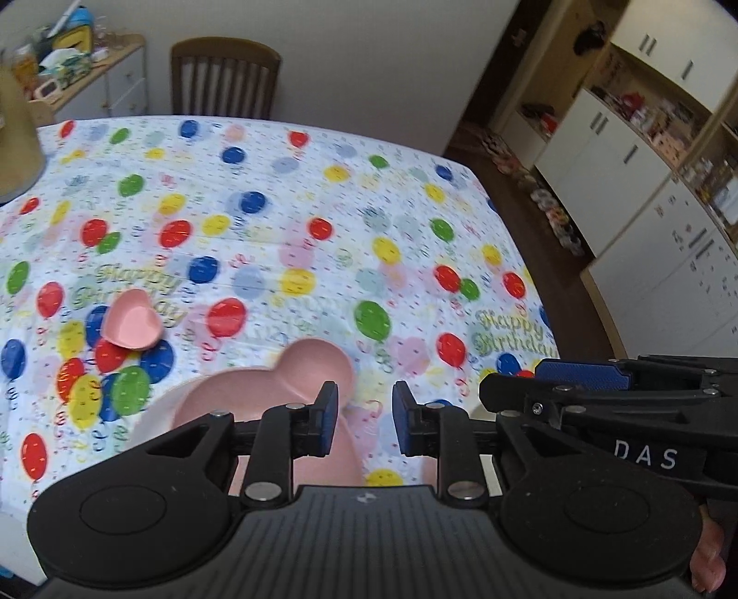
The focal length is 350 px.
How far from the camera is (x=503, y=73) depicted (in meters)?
2.354

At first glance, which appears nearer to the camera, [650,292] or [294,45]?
[294,45]

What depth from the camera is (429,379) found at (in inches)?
15.09

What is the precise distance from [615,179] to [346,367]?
2201mm

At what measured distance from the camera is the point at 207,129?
0.529 meters

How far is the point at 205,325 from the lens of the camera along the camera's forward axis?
0.343 meters

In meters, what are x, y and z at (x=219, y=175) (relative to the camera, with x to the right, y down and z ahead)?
(-0.226, -0.206, 0.478)

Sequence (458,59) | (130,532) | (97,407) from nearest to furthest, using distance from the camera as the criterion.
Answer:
1. (130,532)
2. (97,407)
3. (458,59)

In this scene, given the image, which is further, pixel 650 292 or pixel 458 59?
pixel 650 292

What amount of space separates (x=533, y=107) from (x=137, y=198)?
120.73 inches

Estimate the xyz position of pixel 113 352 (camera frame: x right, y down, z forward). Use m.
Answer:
(-0.264, 0.047, 0.291)

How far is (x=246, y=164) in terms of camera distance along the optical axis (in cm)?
50.9

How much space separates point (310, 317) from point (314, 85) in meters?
1.098

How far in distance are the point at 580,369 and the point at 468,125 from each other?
319.3 cm

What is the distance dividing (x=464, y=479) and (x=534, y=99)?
3353 mm

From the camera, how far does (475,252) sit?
53.8 centimetres

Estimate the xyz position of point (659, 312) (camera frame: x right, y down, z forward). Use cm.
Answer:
(159.2, 2.6, 136.0)

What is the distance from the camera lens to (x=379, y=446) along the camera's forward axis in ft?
1.068

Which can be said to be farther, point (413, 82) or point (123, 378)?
point (413, 82)

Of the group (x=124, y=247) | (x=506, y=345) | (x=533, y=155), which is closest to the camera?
(x=124, y=247)

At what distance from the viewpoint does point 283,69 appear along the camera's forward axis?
3.326ft

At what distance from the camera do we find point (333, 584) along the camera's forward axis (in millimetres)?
38

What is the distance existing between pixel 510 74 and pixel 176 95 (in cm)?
275.0
